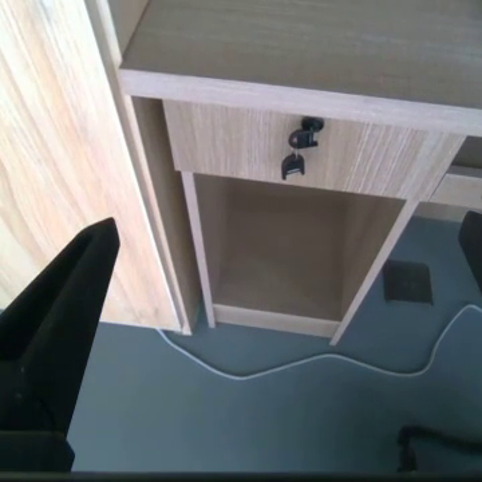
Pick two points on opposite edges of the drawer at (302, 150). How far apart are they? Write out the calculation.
True size ≈ 28.7 cm
Endpoints: (170, 135), (446, 168)
Apparent size = √((446 - 170)² + (168 - 135)²) = 278 px
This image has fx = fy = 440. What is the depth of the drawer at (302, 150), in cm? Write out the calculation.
Distance from the camera = focal length · true size / apparent size = 440 · 28.7 / 278 = 45.4 cm
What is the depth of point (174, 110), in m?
0.430
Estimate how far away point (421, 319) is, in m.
1.004
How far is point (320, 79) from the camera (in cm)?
37.8
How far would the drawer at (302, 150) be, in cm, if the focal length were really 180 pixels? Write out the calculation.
Distance from the camera = focal length · true size / apparent size = 180 · 28.7 / 278 = 18.6 cm
